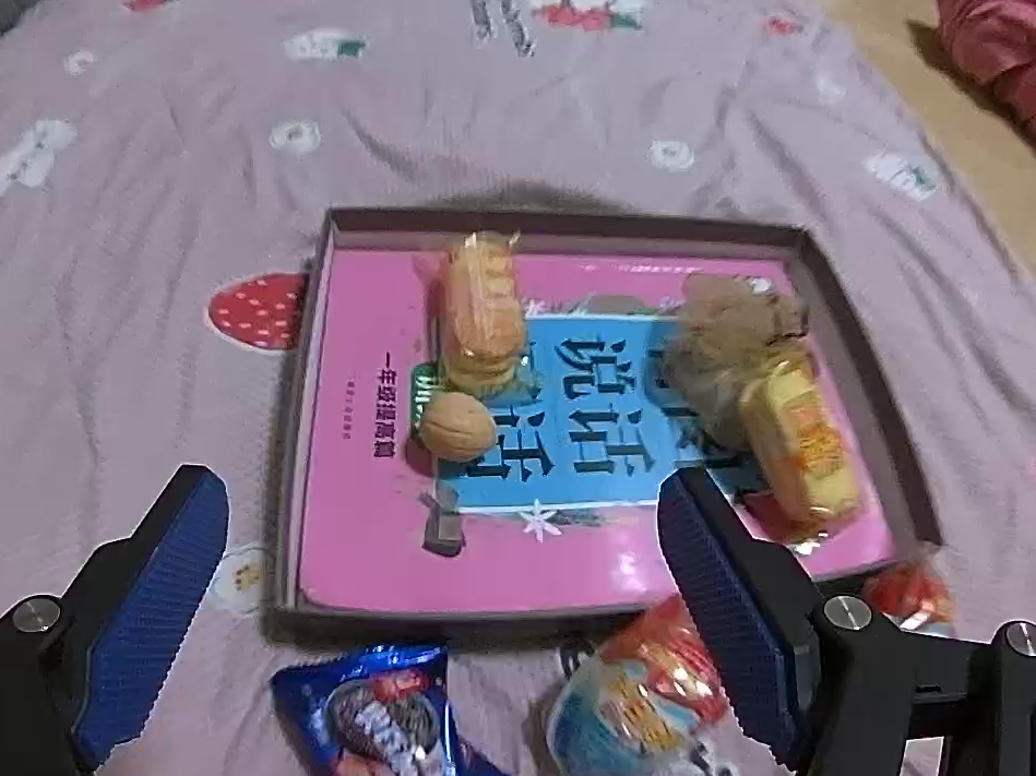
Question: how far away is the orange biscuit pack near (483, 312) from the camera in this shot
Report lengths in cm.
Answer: About 33.1 cm

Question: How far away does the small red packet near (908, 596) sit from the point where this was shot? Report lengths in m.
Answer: About 0.204 m

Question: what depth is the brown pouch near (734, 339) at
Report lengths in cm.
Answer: About 31.1 cm

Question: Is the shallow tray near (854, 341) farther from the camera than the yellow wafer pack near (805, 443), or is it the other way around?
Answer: The shallow tray

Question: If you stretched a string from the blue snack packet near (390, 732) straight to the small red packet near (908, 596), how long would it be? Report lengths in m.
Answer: About 0.207 m

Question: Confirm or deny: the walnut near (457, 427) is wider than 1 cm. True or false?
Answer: True

